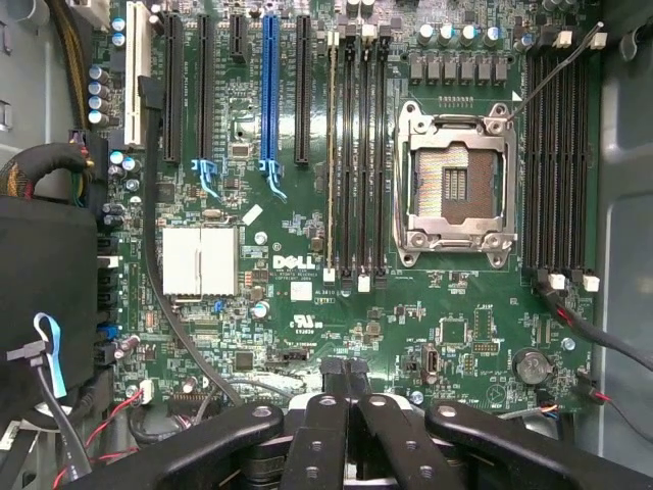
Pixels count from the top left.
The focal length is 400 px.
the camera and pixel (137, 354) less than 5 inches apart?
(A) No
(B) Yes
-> (A) No
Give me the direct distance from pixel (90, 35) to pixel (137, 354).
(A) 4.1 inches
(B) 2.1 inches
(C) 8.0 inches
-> (C) 8.0 inches
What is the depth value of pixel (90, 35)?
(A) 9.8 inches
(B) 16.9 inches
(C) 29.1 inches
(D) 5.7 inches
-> (A) 9.8 inches
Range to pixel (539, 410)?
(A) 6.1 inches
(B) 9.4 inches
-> (B) 9.4 inches
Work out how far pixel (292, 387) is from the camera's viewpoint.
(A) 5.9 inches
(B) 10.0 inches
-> (B) 10.0 inches
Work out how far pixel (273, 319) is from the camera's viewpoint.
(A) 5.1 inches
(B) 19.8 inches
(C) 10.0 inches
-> (C) 10.0 inches
